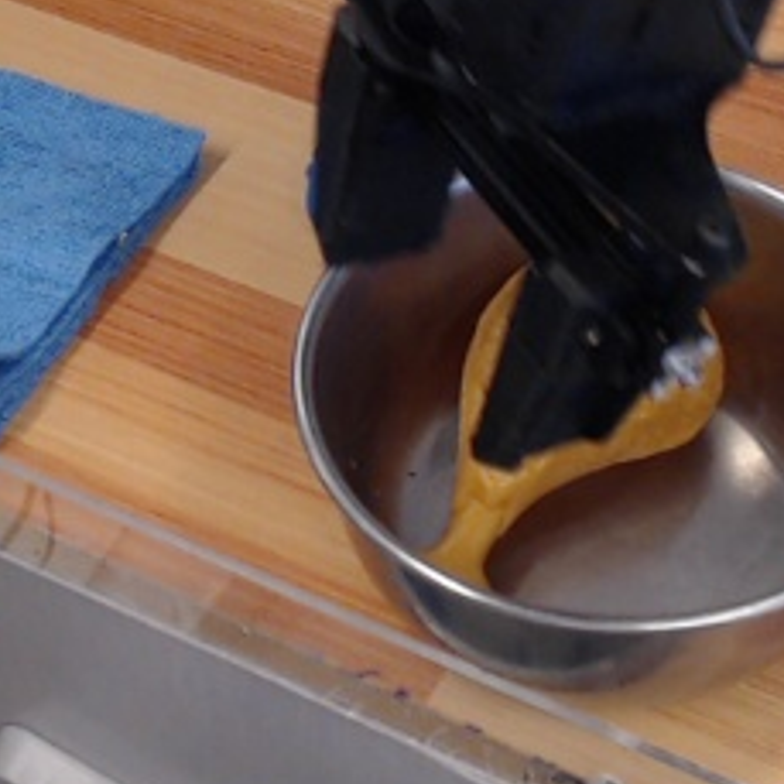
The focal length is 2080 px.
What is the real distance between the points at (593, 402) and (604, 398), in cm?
0.2
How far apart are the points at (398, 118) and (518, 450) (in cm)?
6.5
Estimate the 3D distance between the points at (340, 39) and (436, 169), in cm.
3.6
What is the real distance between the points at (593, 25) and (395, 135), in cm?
7.0
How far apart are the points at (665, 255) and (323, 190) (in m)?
0.083
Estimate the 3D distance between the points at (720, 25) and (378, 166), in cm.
7.4
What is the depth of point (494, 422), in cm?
35.3
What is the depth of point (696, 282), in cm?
31.8
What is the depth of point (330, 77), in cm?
37.3
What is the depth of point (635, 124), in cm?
33.1
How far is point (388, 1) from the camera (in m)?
0.368
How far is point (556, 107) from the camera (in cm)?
32.8
